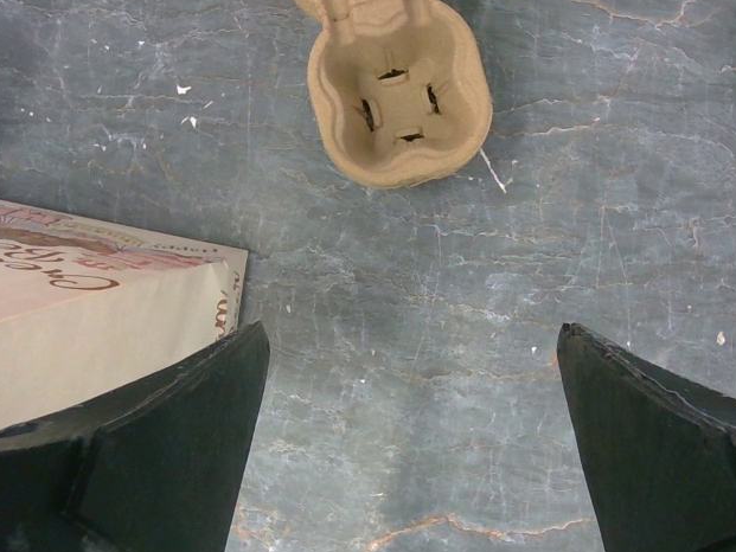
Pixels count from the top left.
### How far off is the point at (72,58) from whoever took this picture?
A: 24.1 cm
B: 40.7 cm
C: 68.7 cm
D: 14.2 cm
B

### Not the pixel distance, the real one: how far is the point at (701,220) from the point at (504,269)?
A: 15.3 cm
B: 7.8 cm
A

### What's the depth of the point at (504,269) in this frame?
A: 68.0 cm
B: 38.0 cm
B

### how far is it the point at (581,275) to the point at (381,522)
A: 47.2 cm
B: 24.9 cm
B

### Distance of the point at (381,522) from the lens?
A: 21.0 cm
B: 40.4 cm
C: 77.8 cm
B

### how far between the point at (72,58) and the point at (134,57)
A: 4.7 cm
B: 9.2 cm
A

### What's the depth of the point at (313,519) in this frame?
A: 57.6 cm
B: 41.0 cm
B

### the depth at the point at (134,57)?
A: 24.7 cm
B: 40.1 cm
B

